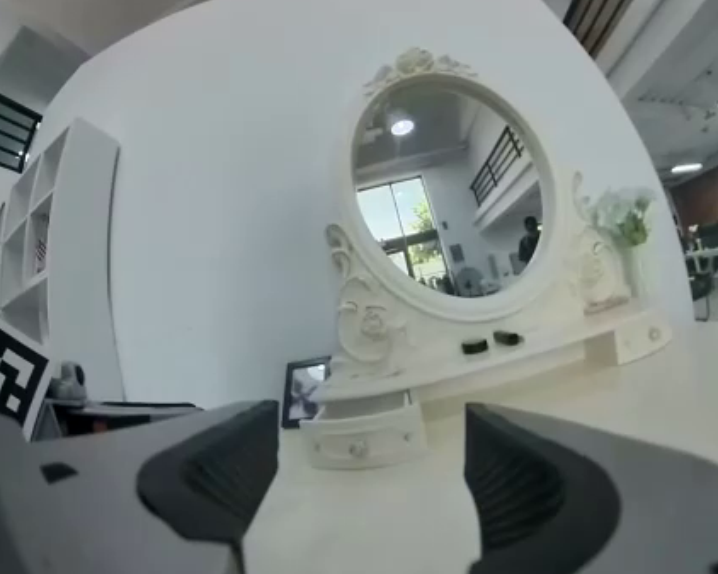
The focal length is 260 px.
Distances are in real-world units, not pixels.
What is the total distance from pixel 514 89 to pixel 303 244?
71.9 centimetres

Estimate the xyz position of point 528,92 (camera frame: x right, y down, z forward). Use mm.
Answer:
(467, -533, 517)

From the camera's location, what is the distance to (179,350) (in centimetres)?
67.2

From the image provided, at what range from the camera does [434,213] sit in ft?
1.825

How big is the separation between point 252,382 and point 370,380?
14.12 inches

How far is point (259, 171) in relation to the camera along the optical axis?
654mm

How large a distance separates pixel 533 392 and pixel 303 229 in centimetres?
60.7

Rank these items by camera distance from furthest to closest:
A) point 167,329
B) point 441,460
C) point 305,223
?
1. point 167,329
2. point 305,223
3. point 441,460

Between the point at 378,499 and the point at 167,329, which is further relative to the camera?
the point at 167,329

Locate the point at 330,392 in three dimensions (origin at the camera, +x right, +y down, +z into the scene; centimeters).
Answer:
(-4.7, 17.6, 41.3)

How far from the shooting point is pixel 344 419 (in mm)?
322

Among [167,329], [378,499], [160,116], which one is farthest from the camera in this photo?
[160,116]

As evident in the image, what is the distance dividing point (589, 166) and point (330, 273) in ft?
2.272

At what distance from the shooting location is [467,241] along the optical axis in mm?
542

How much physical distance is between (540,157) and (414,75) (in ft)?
1.239

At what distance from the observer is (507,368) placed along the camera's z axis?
1.498 feet

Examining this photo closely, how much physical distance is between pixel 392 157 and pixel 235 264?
491 mm

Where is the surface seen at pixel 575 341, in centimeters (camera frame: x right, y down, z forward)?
(36.9, 9.8, 35.5)

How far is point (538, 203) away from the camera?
1.691 ft

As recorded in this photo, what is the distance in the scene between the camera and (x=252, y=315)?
63.4cm

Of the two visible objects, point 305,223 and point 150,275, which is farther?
point 150,275

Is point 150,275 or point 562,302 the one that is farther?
point 150,275

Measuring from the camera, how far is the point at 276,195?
2.098 ft
